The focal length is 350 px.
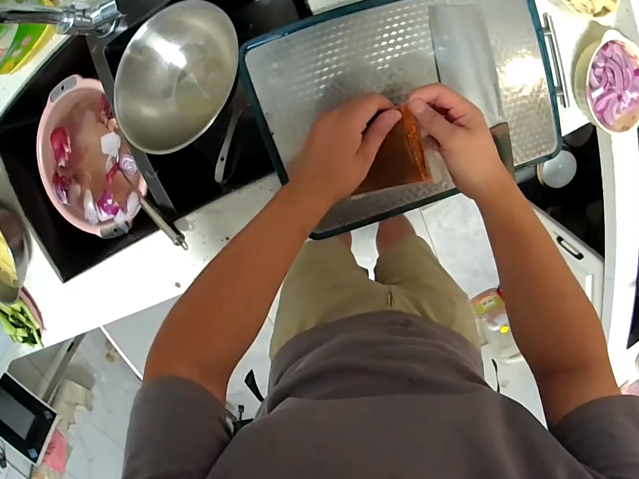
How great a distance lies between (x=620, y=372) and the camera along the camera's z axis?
2.512ft

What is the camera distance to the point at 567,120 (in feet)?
1.44

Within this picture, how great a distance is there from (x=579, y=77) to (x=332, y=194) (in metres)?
0.43

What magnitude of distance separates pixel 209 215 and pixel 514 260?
0.43m

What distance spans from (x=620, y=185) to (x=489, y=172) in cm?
44.9

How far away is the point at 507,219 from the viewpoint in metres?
0.31

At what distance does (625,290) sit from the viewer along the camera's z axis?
0.60 metres

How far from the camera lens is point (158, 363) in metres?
0.28

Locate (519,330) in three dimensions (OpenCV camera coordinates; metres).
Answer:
(0.211, 0.106, 0.328)

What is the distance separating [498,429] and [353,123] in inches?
12.62

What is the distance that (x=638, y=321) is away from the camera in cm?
86.2

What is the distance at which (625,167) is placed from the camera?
1.530ft

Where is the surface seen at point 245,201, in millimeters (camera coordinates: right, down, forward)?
(-110, -53, 505)

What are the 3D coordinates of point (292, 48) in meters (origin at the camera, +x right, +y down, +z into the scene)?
(-0.042, -0.238, 0.397)

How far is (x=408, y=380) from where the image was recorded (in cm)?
29.7

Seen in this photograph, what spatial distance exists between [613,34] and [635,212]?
1.296 feet

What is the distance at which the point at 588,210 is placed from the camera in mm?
1037
